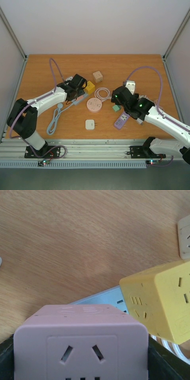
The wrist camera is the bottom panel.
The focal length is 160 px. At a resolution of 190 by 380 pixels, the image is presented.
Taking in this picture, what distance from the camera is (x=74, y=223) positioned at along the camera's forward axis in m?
0.19

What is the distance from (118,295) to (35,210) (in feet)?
0.46

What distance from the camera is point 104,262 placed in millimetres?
201

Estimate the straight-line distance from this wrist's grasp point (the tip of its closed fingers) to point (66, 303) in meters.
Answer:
0.09

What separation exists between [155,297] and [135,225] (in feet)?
0.43

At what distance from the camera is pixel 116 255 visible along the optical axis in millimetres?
207

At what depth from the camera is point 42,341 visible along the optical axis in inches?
2.60

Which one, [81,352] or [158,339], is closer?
[81,352]

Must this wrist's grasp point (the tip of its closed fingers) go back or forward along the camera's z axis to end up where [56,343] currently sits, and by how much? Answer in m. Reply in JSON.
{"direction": "back", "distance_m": 0.028}

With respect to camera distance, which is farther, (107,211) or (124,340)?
(107,211)

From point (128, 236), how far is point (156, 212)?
6.0cm

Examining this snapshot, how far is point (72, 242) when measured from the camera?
189mm

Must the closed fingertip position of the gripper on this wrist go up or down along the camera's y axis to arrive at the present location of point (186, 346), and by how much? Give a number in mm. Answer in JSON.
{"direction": "down", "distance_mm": 56}

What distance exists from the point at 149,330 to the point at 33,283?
0.13 m

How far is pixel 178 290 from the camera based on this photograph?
128 millimetres

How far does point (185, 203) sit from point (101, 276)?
178 mm

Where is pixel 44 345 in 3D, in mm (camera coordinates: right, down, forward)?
(-22, 27, 66)

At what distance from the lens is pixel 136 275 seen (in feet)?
0.53

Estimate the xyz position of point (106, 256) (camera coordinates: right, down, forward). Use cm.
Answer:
(1.5, -3.7, 20.2)

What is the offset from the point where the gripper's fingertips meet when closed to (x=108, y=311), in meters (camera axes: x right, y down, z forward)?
(0.016, -0.016, 0.007)

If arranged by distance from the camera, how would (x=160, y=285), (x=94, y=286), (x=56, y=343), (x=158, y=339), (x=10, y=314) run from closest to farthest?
1. (x=56, y=343)
2. (x=160, y=285)
3. (x=10, y=314)
4. (x=94, y=286)
5. (x=158, y=339)

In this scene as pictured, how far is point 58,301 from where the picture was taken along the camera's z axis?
0.18 metres

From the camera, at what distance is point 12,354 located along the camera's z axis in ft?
0.22

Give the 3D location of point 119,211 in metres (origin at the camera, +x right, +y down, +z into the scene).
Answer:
(0.033, -0.098, 0.211)

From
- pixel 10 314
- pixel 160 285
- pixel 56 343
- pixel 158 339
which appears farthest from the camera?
pixel 158 339

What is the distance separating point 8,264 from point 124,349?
153mm

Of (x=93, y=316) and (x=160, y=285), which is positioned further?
(x=160, y=285)
